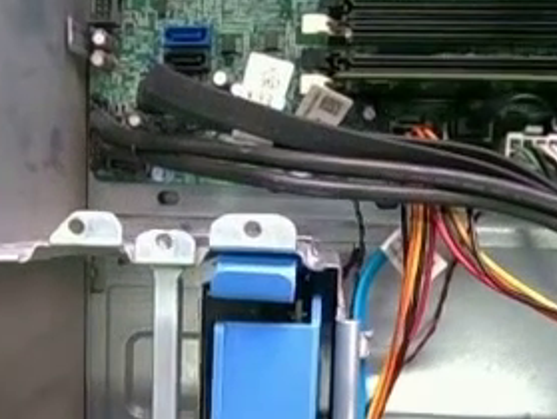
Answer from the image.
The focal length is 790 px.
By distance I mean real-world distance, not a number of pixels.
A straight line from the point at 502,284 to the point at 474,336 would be 0.089 m long.
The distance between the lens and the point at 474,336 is 0.310 m.
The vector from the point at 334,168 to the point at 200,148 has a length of 0.040 m.
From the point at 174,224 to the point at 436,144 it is 0.117 m.
